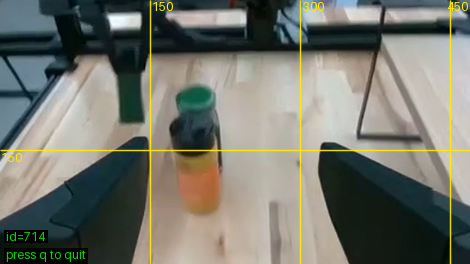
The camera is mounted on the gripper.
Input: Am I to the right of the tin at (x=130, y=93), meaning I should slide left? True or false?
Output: true
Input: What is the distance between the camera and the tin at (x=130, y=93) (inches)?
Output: 17.3 inches
